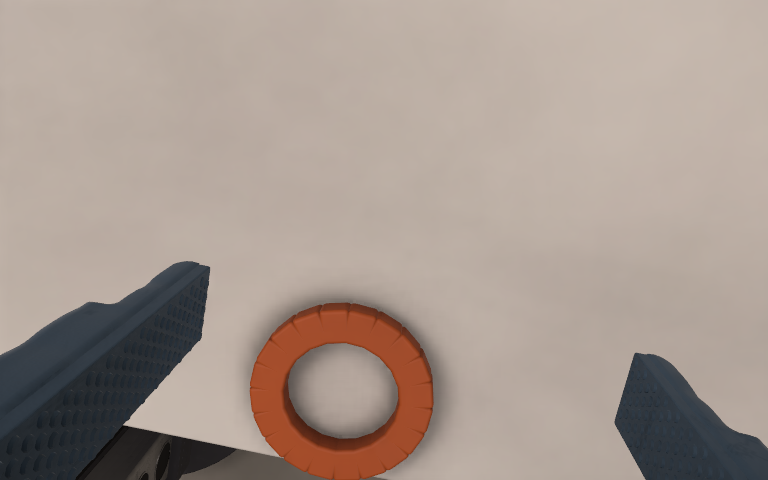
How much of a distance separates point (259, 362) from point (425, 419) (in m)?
0.085

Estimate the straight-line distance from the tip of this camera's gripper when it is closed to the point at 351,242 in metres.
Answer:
0.126

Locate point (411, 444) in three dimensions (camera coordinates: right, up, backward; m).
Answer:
(0.013, -0.100, -0.332)

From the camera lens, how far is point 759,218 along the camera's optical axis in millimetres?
311

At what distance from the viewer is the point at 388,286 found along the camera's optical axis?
0.329m

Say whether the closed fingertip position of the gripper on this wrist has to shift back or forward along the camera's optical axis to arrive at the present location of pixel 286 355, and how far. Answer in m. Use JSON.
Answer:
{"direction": "forward", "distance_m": 0.120}

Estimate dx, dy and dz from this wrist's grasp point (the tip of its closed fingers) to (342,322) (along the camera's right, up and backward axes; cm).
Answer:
(-2.9, -0.7, -11.4)

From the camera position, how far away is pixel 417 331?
0.333 m

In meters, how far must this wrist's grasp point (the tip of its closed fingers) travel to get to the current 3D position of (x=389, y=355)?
0.119

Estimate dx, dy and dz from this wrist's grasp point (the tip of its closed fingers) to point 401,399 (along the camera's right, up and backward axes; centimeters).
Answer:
(-0.1, -4.5, -12.1)

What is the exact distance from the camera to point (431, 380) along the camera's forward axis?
0.328 m

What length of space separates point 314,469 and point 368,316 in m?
0.085

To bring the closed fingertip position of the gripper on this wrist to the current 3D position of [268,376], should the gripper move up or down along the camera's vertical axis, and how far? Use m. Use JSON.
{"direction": "down", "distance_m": 0.034}

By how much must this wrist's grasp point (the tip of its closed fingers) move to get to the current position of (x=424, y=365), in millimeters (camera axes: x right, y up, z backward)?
(10, -28, -117)

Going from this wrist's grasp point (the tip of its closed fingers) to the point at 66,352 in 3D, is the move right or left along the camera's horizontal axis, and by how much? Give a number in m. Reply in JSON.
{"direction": "left", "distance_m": 0.071}

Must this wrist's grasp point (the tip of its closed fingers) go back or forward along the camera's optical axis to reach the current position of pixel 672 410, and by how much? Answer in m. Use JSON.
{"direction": "back", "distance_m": 0.037}

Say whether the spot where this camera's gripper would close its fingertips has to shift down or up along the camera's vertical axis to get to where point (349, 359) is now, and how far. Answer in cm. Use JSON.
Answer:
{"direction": "down", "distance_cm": 2.8}

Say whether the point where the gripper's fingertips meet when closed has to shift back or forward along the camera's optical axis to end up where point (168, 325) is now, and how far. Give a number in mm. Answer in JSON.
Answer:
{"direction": "back", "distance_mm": 33}

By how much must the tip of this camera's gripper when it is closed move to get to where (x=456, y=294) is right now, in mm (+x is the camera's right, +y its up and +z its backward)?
(26, 5, -122)
